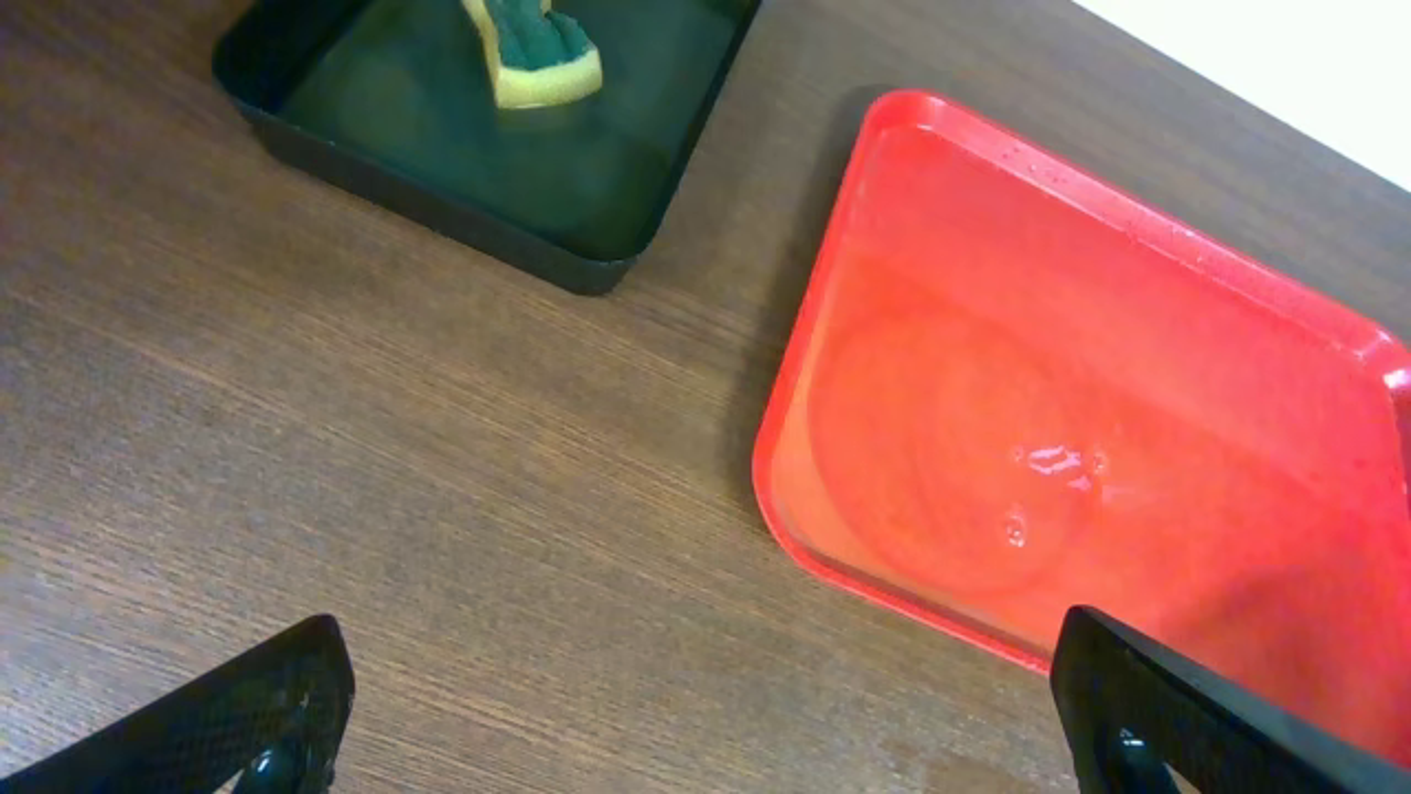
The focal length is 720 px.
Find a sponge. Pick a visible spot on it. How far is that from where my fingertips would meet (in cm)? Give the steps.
Where the fingertips would meet: pixel (700, 652), depth ≈ 9.5 cm
Sponge: pixel (541, 54), depth ≈ 33.9 cm
Forward = object depth − fingertip depth = 33.9 − 9.5 = 24.4 cm
Right of the fingertips ≈ -7.8 cm
Down from the fingertips ≈ -19.8 cm
Straight-line distance = √(forward² + right² + down²) = √(24.4² + (-7.8)² + (-19.8)²) = 32.4 cm
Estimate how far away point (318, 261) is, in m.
0.302
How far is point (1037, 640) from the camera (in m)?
0.331
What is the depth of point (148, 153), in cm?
29.8
